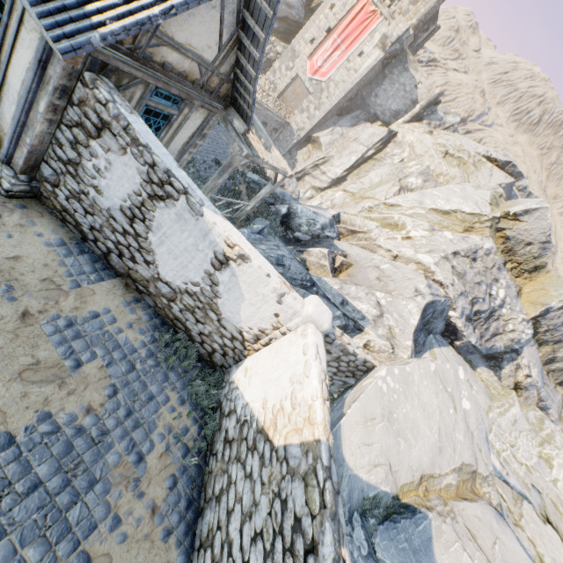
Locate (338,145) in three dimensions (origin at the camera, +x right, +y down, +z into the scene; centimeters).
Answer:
(676, -1620, 3356)

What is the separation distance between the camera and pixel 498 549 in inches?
195

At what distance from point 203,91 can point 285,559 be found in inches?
361

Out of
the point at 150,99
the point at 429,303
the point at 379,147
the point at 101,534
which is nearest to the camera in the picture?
the point at 101,534

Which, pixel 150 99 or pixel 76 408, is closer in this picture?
pixel 76 408

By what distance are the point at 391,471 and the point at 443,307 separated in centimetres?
888

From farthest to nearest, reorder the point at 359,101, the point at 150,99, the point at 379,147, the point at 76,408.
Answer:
1. the point at 359,101
2. the point at 379,147
3. the point at 150,99
4. the point at 76,408

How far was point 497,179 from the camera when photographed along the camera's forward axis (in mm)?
27469

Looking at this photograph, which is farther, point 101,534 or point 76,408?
point 76,408

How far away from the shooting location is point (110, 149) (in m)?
5.17

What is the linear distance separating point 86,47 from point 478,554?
977 cm

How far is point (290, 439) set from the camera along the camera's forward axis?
4648 mm

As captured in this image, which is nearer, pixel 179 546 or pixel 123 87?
pixel 179 546

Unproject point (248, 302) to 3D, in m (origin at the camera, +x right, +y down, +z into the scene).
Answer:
(-0.70, 0.44, 6.01)

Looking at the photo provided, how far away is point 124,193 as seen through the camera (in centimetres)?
554

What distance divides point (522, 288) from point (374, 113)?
2587cm

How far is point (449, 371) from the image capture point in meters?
7.64

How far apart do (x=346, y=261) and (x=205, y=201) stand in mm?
8496

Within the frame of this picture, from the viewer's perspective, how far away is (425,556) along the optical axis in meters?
4.28

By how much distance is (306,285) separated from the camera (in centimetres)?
932

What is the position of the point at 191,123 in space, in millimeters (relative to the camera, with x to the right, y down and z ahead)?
(-2362, -4137, 7375)

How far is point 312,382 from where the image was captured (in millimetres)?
4957

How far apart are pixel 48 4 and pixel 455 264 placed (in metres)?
15.4
